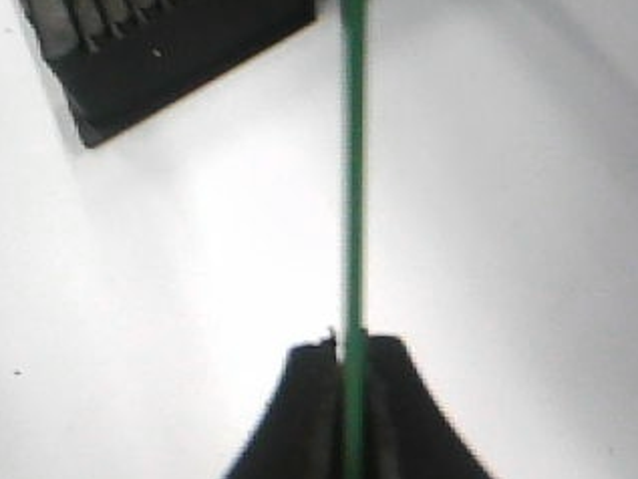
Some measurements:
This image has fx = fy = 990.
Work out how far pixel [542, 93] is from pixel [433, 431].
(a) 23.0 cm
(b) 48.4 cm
(a) 23.0 cm
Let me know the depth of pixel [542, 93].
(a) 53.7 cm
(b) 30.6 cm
(b) 30.6 cm
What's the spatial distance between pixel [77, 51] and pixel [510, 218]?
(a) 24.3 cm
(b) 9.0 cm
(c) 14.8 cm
(c) 14.8 cm
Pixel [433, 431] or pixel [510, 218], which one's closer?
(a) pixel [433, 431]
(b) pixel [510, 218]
(a) pixel [433, 431]
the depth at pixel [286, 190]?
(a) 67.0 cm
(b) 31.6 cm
(b) 31.6 cm
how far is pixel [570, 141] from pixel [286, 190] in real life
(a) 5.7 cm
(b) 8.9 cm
(b) 8.9 cm
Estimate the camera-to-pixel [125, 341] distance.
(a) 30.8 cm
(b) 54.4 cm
(a) 30.8 cm
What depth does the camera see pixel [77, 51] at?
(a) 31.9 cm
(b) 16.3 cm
(a) 31.9 cm
